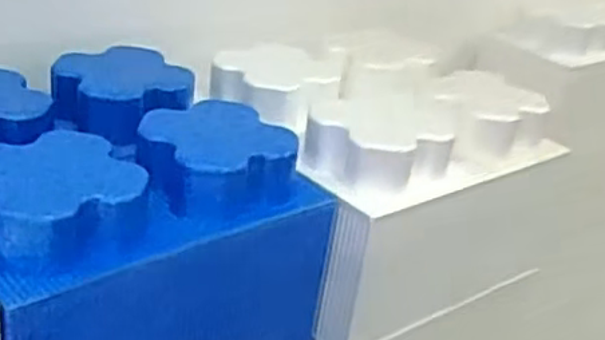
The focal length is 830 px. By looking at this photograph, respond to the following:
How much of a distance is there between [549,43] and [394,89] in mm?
419

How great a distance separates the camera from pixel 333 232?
0.700 meters

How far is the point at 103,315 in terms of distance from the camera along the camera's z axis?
22.85 inches

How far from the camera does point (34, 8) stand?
813mm

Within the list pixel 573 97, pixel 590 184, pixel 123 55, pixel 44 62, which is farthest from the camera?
pixel 590 184

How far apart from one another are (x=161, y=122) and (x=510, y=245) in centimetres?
41.0

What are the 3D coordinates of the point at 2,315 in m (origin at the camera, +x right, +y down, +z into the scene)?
(-0.195, 0.094, 0.520)

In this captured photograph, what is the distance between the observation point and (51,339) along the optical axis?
0.552 m

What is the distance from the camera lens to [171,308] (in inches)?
24.94

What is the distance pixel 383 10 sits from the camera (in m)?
1.237

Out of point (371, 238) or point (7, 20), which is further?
point (7, 20)

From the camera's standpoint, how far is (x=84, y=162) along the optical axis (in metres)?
0.602

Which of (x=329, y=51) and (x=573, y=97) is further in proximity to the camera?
(x=573, y=97)

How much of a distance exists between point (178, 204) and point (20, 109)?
15.9 cm

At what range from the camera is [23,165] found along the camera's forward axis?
58.2 cm

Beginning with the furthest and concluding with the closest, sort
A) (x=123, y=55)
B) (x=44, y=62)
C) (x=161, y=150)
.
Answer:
(x=44, y=62) > (x=123, y=55) > (x=161, y=150)

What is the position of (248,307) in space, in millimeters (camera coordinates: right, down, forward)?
(-46, 116, 692)

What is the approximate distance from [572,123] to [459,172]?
18.99 inches

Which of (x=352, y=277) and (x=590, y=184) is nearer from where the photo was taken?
(x=352, y=277)

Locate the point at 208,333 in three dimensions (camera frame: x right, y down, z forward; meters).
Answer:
(-0.078, 0.136, 0.676)

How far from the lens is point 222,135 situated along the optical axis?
0.673 m

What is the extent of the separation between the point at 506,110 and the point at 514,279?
0.209m

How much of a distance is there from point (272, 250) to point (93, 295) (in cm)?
16.6
